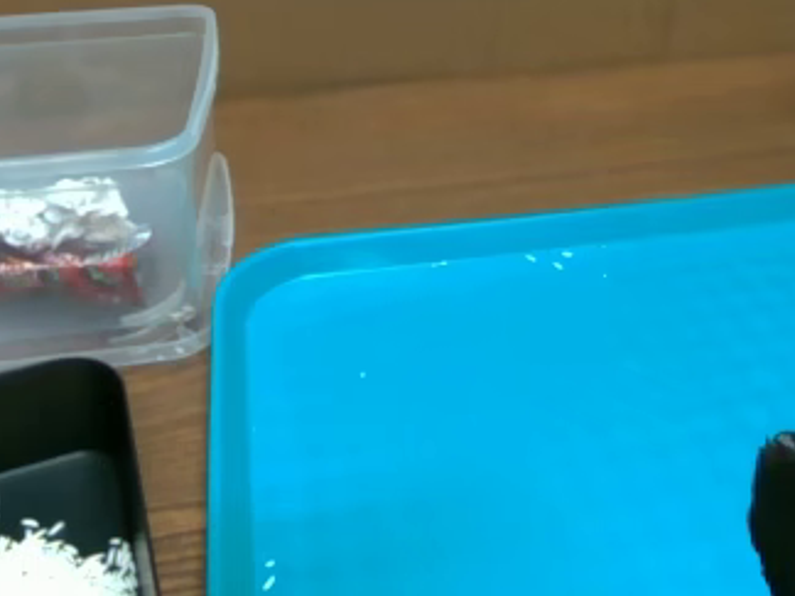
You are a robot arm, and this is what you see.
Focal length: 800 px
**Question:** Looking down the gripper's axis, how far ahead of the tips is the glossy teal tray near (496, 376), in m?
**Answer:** 0.201 m

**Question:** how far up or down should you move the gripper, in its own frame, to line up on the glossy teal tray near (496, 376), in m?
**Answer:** 0.154 m down

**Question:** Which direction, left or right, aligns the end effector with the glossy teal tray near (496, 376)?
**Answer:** right

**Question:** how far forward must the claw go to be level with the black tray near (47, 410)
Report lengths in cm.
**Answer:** 16.1 cm

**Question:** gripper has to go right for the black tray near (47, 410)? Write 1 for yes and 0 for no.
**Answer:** 0

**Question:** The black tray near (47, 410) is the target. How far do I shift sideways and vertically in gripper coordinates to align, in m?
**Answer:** 0.124 m left, then 0.139 m down

